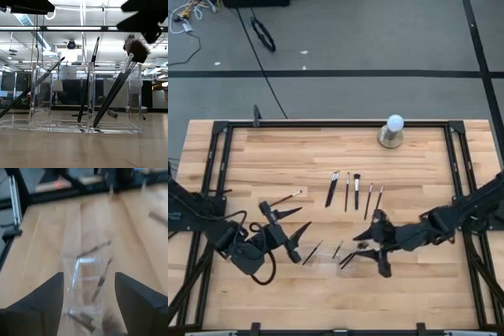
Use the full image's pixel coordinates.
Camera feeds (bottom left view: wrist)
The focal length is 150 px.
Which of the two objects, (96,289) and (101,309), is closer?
(101,309)

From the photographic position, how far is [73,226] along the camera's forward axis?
0.425 m

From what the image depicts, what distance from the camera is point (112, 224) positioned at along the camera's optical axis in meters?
0.409

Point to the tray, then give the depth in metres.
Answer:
(84, 277), 0.304 metres

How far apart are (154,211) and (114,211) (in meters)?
0.105

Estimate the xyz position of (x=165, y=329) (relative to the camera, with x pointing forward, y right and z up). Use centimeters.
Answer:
(5.7, 3.0, -2.9)

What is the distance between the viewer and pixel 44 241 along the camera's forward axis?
398 millimetres

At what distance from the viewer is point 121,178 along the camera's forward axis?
0.513m

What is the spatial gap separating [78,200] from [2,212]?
0.972 ft

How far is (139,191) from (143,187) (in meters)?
0.019

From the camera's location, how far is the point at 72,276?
31.0 cm

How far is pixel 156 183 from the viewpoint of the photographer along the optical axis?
0.521 m

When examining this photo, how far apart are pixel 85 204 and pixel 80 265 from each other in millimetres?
254

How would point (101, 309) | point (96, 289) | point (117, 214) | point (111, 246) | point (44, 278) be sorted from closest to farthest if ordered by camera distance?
1. point (101, 309)
2. point (96, 289)
3. point (44, 278)
4. point (111, 246)
5. point (117, 214)

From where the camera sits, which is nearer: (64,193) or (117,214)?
(117,214)

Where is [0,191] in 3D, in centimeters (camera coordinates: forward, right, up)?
(292.5, -166.0, 121.3)

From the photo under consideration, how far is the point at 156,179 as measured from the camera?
515 mm

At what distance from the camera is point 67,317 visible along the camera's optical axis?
0.831 feet
